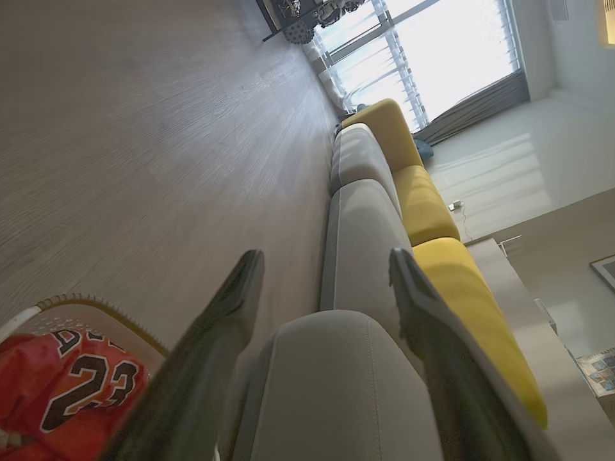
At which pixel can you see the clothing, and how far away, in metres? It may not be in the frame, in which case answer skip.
(54, 391), 0.333 meters

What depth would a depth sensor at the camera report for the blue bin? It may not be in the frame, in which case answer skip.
skip

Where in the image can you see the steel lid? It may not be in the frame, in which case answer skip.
skip

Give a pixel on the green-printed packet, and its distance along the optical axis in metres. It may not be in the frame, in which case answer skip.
skip

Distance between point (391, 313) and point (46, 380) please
Around 0.808 meters.

